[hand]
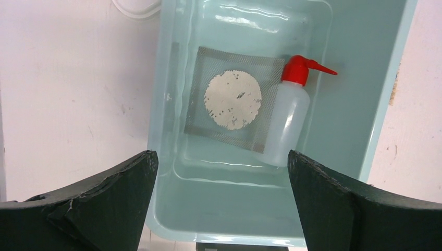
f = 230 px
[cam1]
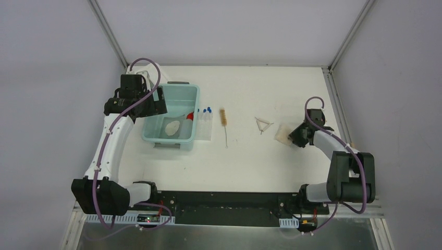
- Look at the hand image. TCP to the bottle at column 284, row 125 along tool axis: 11.4 cm.
